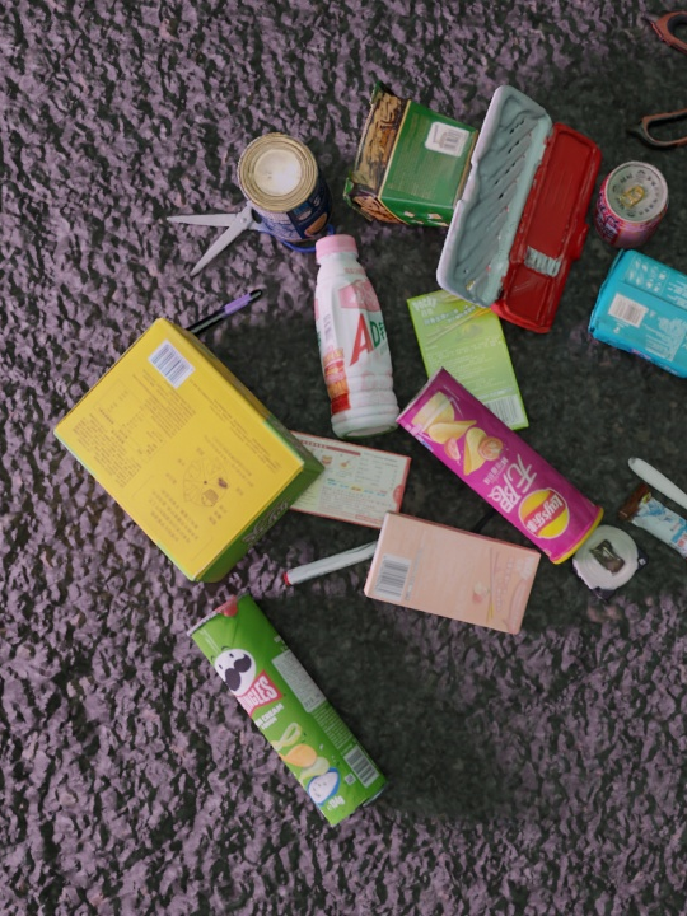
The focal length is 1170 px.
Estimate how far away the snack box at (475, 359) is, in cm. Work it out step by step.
Edges: (409, 299), (526, 427)
True size across the line of sight ≈ 17.3 cm
Size in pixels = √((526 − 409)² + (427 − 299)²) = 173 px
Depth = focal length × true size ÷ size in pixels = 1170 × 17.3 ÷ 173 = 117.0 cm
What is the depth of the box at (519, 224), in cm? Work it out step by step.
Edges: (542, 106), (476, 305)
True size across the line of sight ≈ 20.2 cm
Size in pixels = √((542 − 476)² + (305 − 106)²) = 210 px
Depth = focal length × true size ÷ size in pixels = 1170 × 20.2 ÷ 210 = 112.5 cm
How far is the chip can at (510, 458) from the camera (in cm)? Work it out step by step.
Edges: (419, 393), (584, 541)
True size across the line of sight ≈ 21.3 cm
Size in pixels = √((584 − 419)² + (541 − 393)²) = 222 px
Depth = focal length × true size ÷ size in pixels = 1170 × 21.3 ÷ 222 = 112.3 cm
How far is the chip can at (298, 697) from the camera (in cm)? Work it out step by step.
Edges: (215, 609), (361, 806)
True size across the line of sight ≈ 23.6 cm
Size in pixels = √((361 − 215)² + (806 − 609)²) = 245 px
Depth = focal length × true size ÷ size in pixels = 1170 × 23.6 ÷ 245 = 112.7 cm
